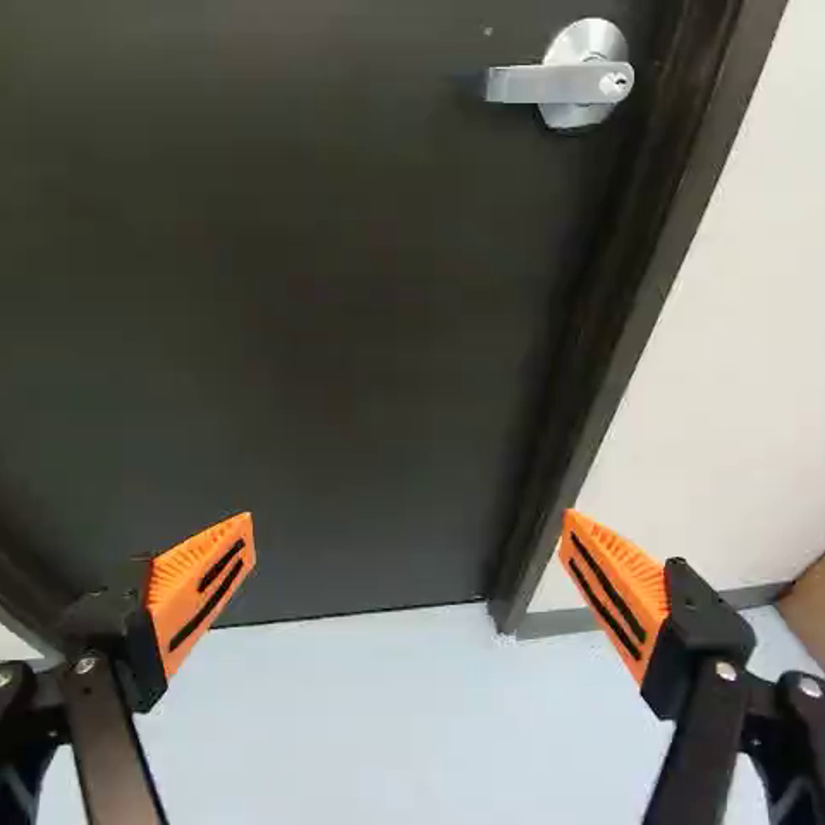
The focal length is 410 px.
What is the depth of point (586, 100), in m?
0.329
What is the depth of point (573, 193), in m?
0.427
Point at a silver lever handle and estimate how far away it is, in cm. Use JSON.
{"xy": [583, 76], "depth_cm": 31.6}
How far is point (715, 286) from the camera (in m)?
0.421
